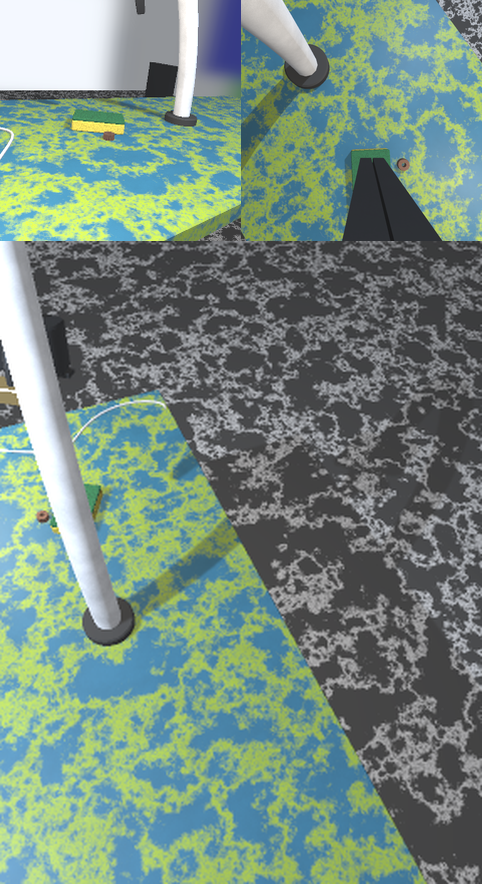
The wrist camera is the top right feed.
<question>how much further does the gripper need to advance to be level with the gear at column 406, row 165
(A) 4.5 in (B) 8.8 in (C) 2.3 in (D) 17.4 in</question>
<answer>B</answer>
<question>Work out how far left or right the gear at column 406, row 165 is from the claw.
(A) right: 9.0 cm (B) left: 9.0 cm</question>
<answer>A</answer>
